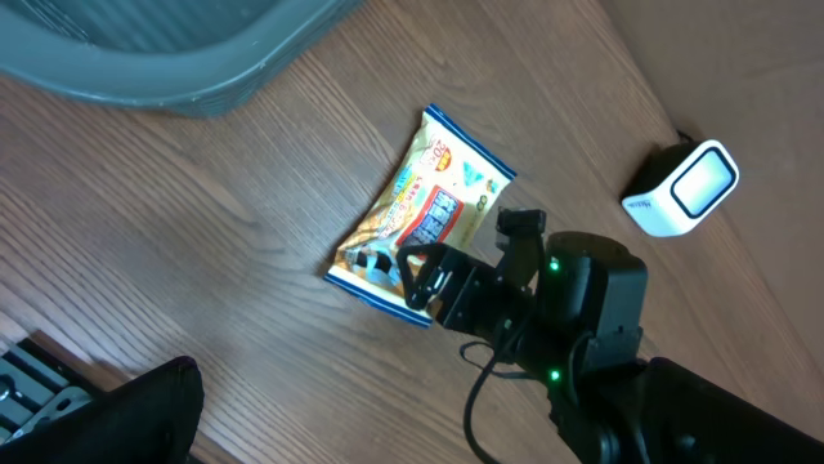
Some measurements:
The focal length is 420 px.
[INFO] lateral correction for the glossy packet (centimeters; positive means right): +3.1
